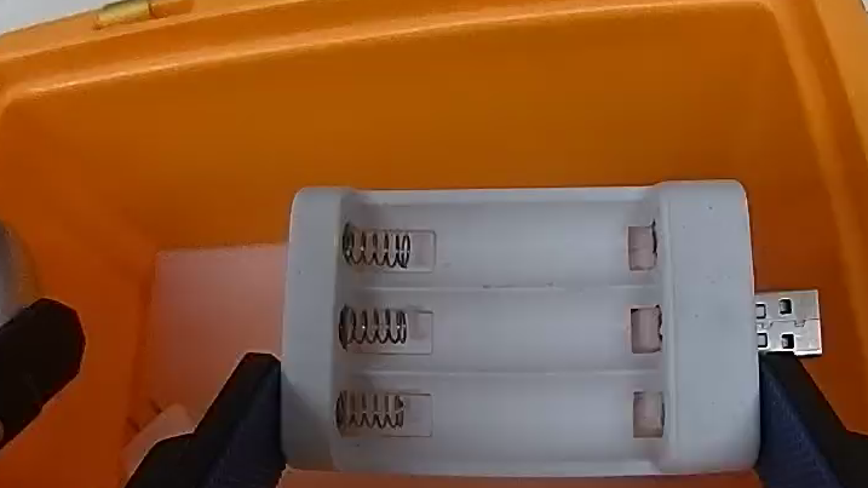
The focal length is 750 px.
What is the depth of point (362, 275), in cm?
11.9
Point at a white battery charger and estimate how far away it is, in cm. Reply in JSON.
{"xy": [477, 332], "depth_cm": 11.7}
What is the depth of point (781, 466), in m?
0.097
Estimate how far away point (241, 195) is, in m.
0.278
